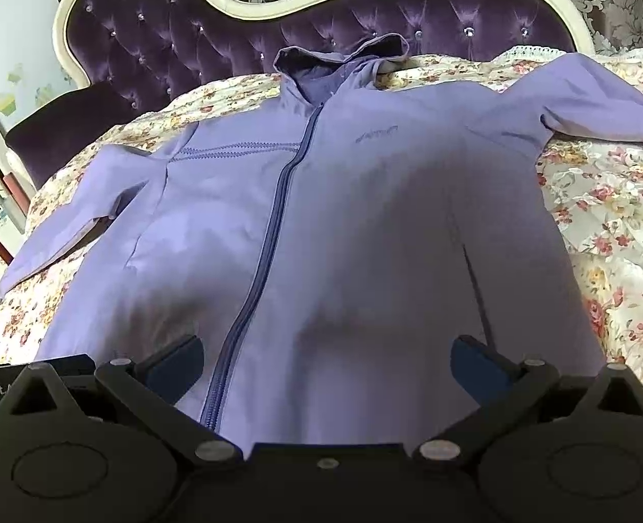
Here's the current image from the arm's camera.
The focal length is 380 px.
Q: I need to know: is the point at x=427, y=255 over 40 centimeters from the camera? Answer yes or no.
A: No
Q: Would you say the point at x=416, y=305 lies more than 40 centimeters from where the camera is? Answer yes or no.
A: No
Q: Camera distance of the point at x=609, y=494? [centimeters]
A: 3.7
